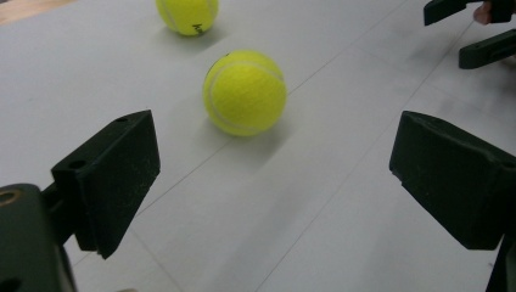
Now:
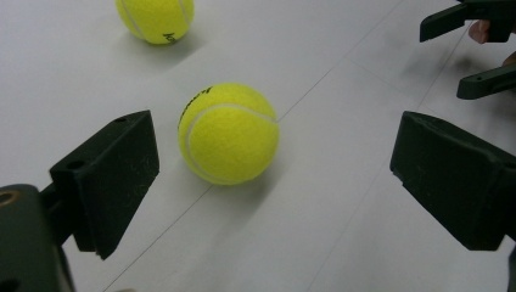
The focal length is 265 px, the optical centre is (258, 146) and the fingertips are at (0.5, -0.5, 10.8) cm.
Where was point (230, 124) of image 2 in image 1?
[244, 75]
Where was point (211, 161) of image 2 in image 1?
[228, 107]
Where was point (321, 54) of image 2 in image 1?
[330, 42]
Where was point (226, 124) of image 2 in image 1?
[241, 76]
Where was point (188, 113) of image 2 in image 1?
[211, 72]
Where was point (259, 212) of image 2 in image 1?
[269, 163]
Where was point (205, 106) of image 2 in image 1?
[224, 64]
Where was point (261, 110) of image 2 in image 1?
[269, 67]
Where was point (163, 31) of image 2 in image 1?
[193, 21]
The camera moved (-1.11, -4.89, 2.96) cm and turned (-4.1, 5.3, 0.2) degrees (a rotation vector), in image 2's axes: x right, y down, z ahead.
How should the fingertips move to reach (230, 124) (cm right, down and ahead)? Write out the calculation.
Match in image 1: (244, 75)
Lens distortion: small
Without the rotation = (244, 75) rotated by (4.1, -5.3, -0.2) degrees = (218, 54)
Disparity in y = 54 - 124 = -70 px
Pixels from centre = 54 - 146 = -92 px
Depth = (focal length × move down - pixels from centre × move ahead) / disparity = (265 × (-4.89) - (-92) × 2.96) / (-70) = (-1295.85 - (-272.32)) / (-70) = -1023.53 / (-70) = 14.6 cm
Right of the camera = (x - centre x) × depth / focal length = (230 - 258) × 14.6 / 265 = -1.5 cm
Down from the camera = (y - centre y) × depth / focal length = (124 - 146) × 14.6 / 265 = -1.2 cm
Offset = (right, down, depth) - fingertips = (-1.5, -1.2, 14.6) - (0.5, -0.5, 10.8) = (-2.0, -0.7, 3.8) cm
Between the fingers? no
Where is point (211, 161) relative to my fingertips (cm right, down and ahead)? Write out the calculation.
Match in image 1: (228, 107)
Lens distortion: small
Without the rotation = (228, 107) rotated by (4.1, -5.3, -0.2) degrees = (202, 87)
Disparity in y = 87 - 161 = -74 px
Pixels from centre = 87 - 146 = -59 px
Depth = (focal length × move down - pixels from centre × move ahead) / disparity = (265 × (-4.89) - (-59) × 2.96) / (-74) = (-1295.85 - (-174.64)) / (-74) = -1121.21 / (-74) = 15.2 cm
Right of the camera = (x - centre x) × depth / focal length = (211 - 258) × 15.2 / 265 = -2.7 cm
Down from the camera = (y - centre y) × depth / focal length = (161 - 146) × 15.2 / 265 = 0.9 cm
Offset = (right, down, depth) - fingertips = (-2.7, 0.9, 15.2) - (0.5, -0.5, 10.8) = (-3.2, 1.4, 4.4) cm
Between the fingers? no
